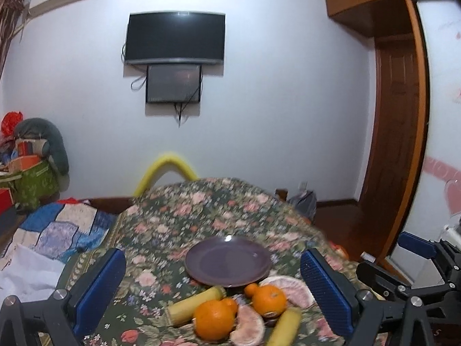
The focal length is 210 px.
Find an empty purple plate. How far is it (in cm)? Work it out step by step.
Location: (228, 261)
Edges: (184, 263), (272, 260)
Apparent size = √((272 - 184)² + (263 - 260)²) = 88 px
Actual size ≈ 19.6 cm
Depth = focal length · actual size / apparent size = 210 · 19.6 / 88 = 46.8 cm
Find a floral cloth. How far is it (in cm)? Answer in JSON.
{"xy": [179, 229], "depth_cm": 64.8}
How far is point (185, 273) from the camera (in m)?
0.414
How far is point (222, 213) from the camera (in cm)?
74.1
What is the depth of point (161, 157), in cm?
159.1
